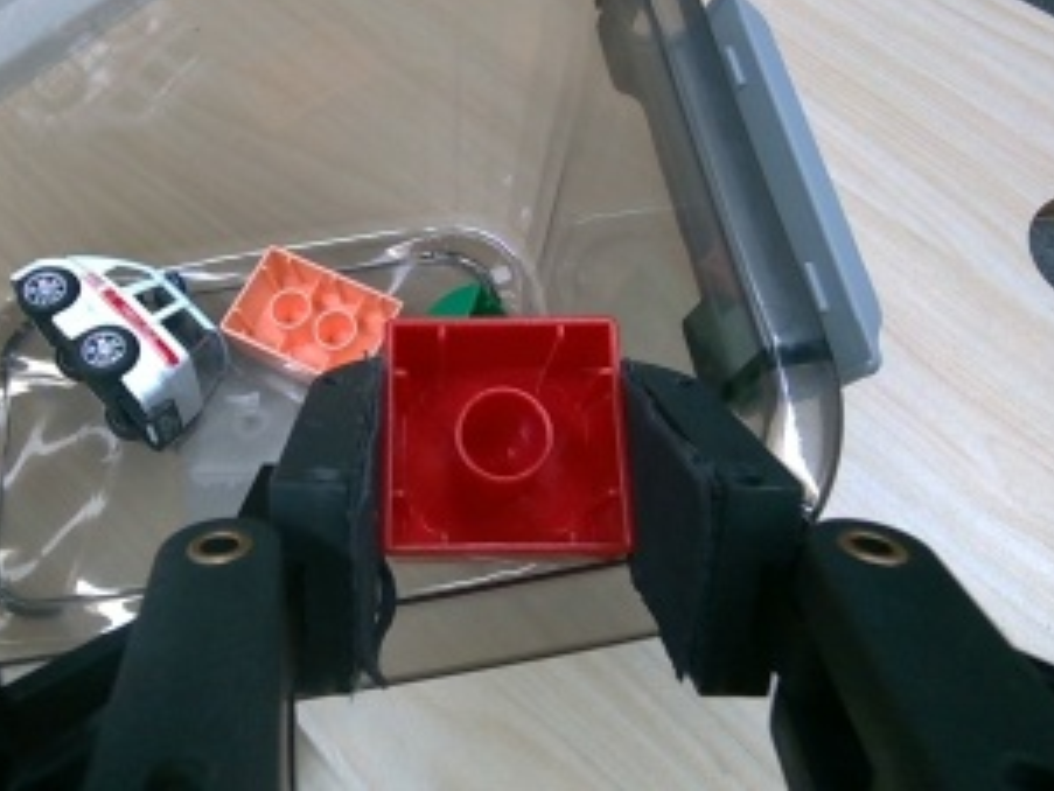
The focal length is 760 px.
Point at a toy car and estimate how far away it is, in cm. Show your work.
Location: (134, 341)
Opposite edges: (73, 258), (191, 423)
Size in the image = √((191 − 73)² + (423 − 258)²) = 203 px
Actual size ≈ 5.9 cm
Depth = focal length × actual size ÷ size in the image = 760 × 5.9 ÷ 203 = 22.1 cm
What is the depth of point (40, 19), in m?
0.306
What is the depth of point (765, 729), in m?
0.209
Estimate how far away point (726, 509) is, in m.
0.072
